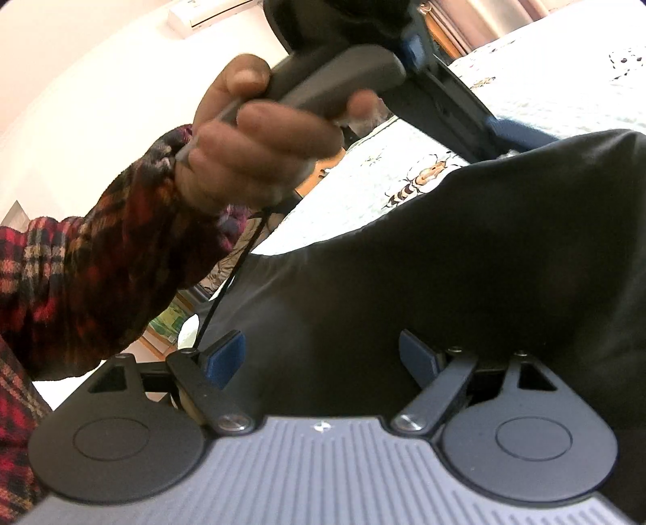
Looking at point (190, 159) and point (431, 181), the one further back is point (431, 181).
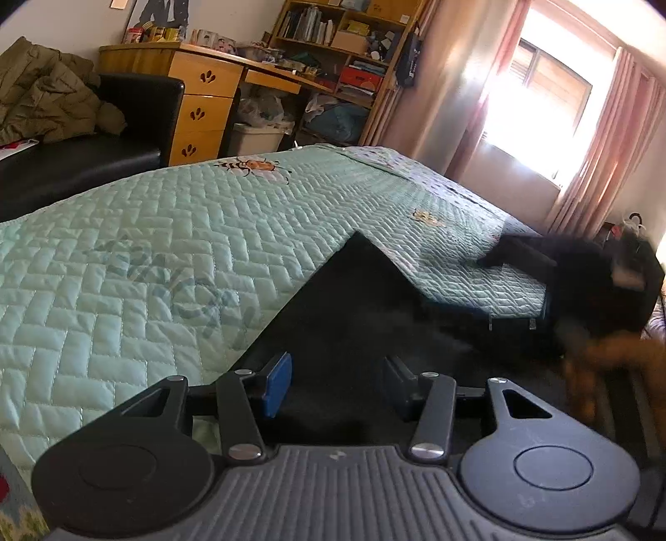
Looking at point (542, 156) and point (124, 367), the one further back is point (542, 156).
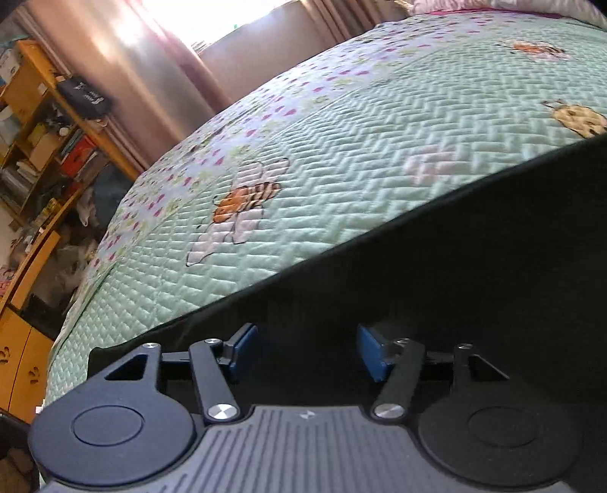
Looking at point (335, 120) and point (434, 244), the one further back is point (335, 120).
